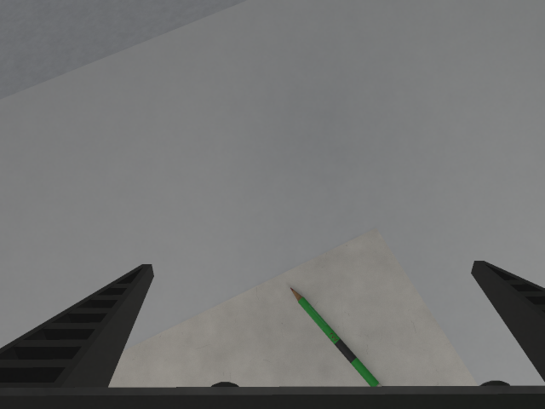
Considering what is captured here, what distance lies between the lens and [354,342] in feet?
1.218

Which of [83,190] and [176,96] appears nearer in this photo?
[83,190]

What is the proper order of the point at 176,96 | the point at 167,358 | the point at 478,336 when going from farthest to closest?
the point at 176,96 → the point at 167,358 → the point at 478,336

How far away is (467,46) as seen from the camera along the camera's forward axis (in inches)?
20.32

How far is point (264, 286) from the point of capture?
42.0cm

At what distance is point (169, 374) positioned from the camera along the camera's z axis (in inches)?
15.67

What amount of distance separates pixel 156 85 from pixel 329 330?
0.515m

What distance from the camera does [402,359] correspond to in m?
0.355

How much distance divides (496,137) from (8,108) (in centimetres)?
86.4

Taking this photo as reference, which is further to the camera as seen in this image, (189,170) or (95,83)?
(95,83)

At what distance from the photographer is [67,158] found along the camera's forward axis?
23.42 inches

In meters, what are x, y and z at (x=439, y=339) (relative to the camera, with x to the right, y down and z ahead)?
(0.172, 0.139, 0.355)

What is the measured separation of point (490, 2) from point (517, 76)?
158 mm

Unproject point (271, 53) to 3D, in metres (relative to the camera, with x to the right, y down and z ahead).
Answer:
(-0.002, -0.264, 0.602)

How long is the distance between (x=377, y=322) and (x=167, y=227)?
0.990ft

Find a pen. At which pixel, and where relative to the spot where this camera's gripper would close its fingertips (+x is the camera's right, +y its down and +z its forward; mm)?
[336, 341], offset (56, 126, 262)

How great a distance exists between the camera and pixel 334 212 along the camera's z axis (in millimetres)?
444

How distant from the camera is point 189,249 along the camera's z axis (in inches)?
18.33
